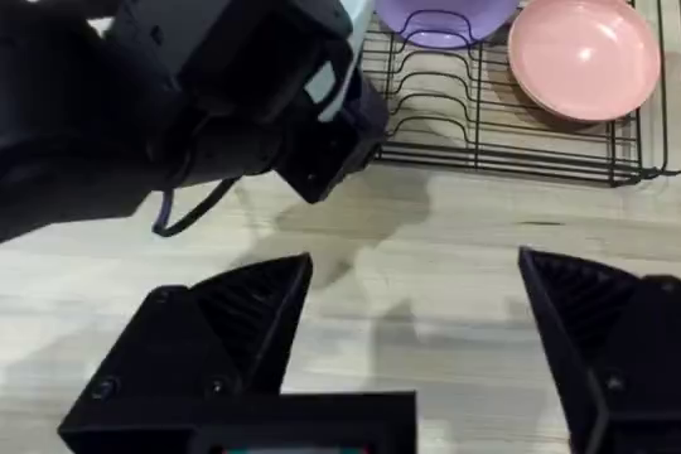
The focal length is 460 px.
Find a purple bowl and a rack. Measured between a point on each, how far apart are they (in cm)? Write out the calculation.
Purple bowl: pixel (440, 19), depth: about 54.6 cm
Rack: pixel (506, 126), depth: about 54.8 cm
Difference across the image: about 14.9 cm
Depth difference = 54.8 - 54.6 = 0.2 cm
Distance = sqrt(difference across the image^2 + depth difference^2) = sqrt(14.9^2 + 0.2^2) = 14.9 cm
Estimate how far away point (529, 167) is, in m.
0.537
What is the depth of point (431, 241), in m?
0.513
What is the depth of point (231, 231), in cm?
50.7
